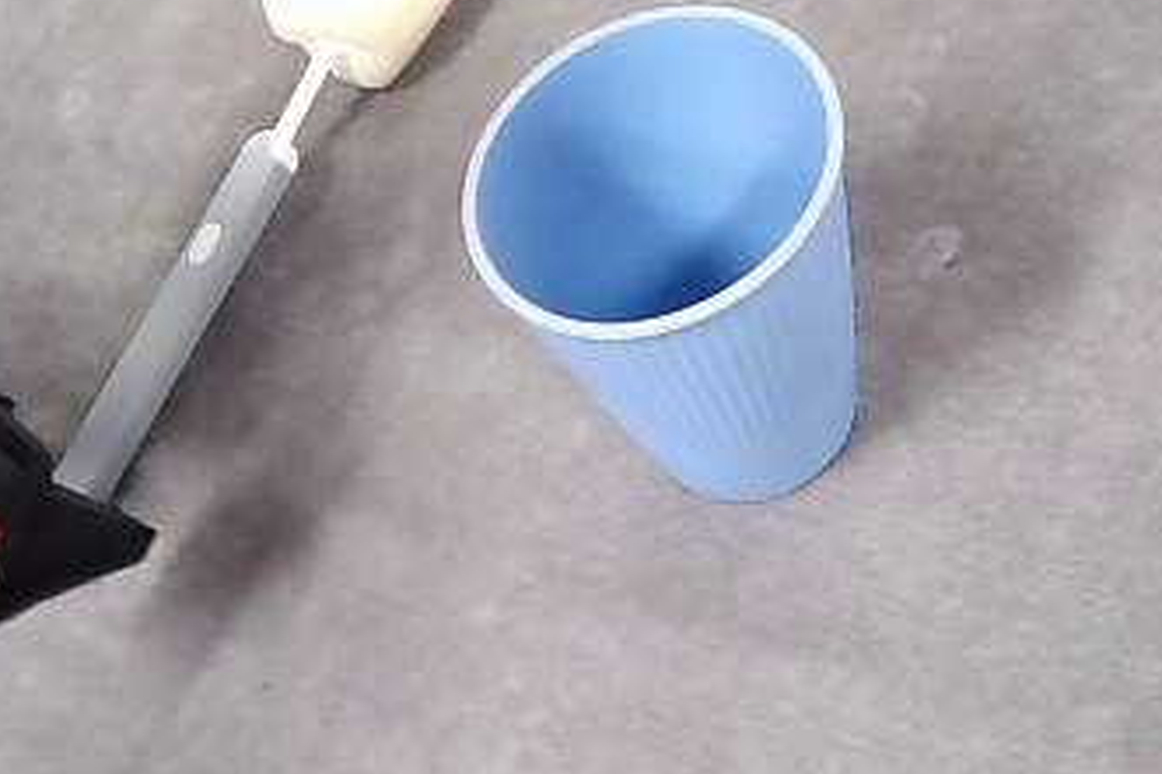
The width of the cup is 0.077 m.
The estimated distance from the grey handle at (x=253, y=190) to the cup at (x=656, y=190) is 0.159 m.
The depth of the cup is 0.387 m.
